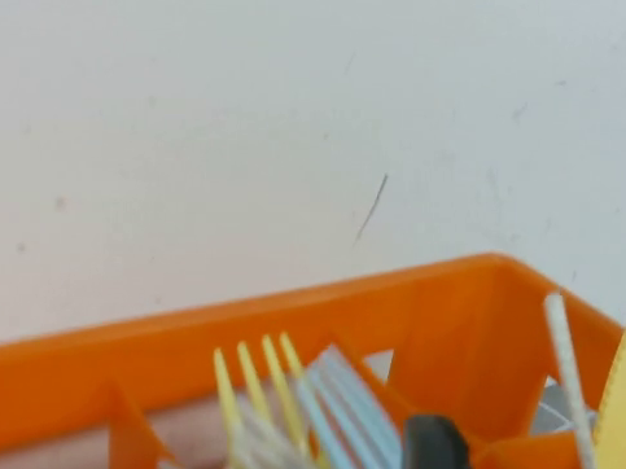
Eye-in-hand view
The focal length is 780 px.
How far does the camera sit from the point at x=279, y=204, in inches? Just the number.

11.5

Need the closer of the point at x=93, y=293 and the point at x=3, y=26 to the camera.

point at x=3, y=26

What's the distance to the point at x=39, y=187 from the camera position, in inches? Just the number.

9.2

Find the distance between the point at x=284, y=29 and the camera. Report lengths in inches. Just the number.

10.3

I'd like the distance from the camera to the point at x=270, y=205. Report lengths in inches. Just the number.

11.4

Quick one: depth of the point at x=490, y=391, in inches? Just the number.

11.0

